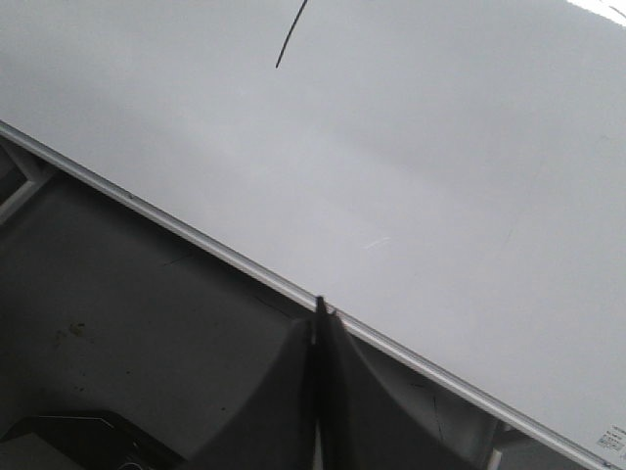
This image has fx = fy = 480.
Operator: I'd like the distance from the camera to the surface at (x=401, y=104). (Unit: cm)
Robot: approximately 37.4 centimetres
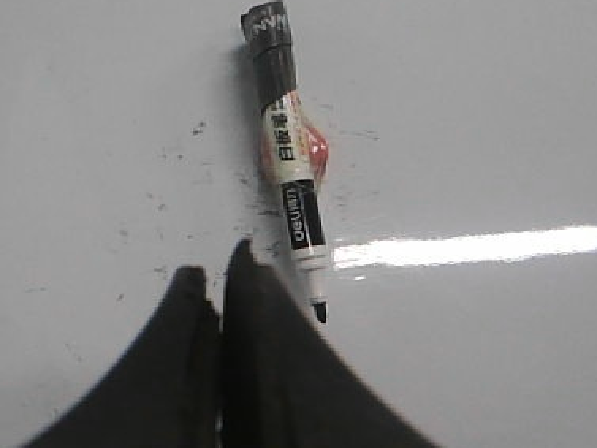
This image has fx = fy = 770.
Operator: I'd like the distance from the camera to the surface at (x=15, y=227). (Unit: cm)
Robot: approximately 34.4 centimetres
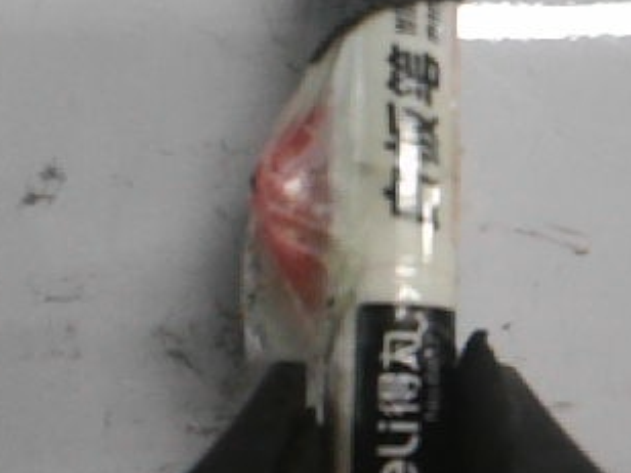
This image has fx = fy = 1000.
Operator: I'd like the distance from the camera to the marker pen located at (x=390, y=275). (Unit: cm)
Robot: approximately 12.1 centimetres
